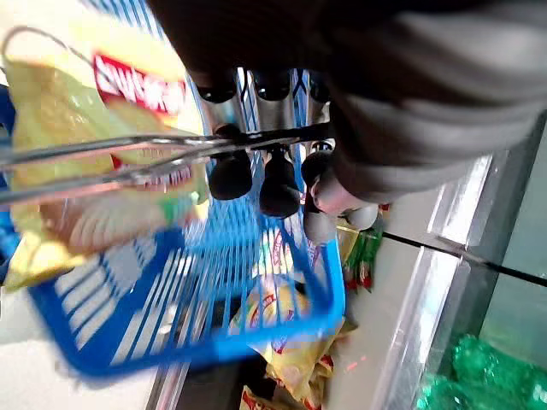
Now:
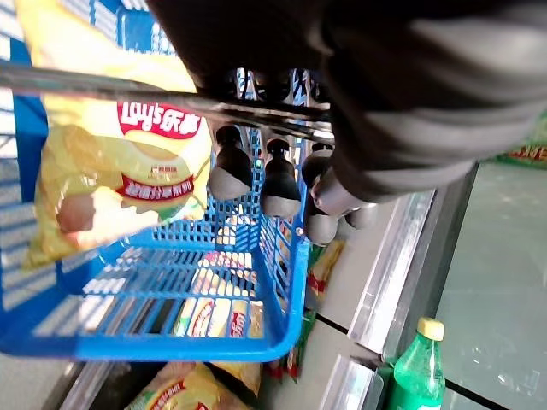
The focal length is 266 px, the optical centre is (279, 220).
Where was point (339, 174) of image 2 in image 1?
on the gripper
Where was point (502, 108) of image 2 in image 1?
on the gripper
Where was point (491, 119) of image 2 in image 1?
on the gripper
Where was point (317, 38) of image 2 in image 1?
on the gripper
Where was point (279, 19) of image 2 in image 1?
on the gripper
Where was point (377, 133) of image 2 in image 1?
on the gripper
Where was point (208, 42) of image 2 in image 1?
on the gripper
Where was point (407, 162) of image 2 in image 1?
on the gripper
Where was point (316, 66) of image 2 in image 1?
on the gripper
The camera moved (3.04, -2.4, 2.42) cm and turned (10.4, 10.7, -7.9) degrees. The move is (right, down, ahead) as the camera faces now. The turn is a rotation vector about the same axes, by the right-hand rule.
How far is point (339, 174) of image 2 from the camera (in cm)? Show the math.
Match in image 1: it moves with the camera, so can't triangulate
Depth by eye ≈ 8.2 cm
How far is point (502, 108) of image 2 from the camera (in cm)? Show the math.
Match in image 1: it moves with the camera, so can't triangulate
Depth by eye ≈ 4.7 cm
